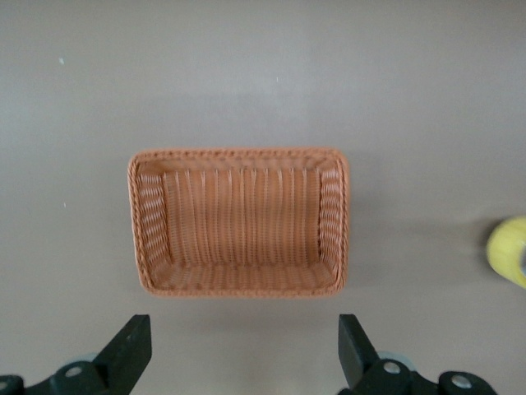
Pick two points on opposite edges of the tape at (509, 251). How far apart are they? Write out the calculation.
True size: about 9.7 cm
Opposite edges: (505, 220), (505, 278)
Size in the image = 278 - 220 = 58 px
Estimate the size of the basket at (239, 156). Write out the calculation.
True size: about 33.7 cm
Opposite edges: (131, 222), (348, 222)
Size in the image = 348 - 131 = 217 px
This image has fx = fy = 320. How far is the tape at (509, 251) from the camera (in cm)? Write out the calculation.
Distance from the camera = focal length * true size / size in the image = 320 * 9.7 / 58 = 53.5 cm
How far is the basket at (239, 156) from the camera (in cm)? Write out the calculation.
Distance from the camera = focal length * true size / size in the image = 320 * 33.7 / 217 = 49.7 cm
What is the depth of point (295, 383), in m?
0.613
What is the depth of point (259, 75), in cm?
51.2
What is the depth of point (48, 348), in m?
0.607
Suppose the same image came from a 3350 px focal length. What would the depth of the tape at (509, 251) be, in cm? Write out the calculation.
Distance from the camera = focal length * true size / size in the image = 3350 * 9.7 / 58 = 560.3 cm
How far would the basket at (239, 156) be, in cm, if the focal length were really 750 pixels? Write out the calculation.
Distance from the camera = focal length * true size / size in the image = 750 * 33.7 / 217 = 116.5 cm
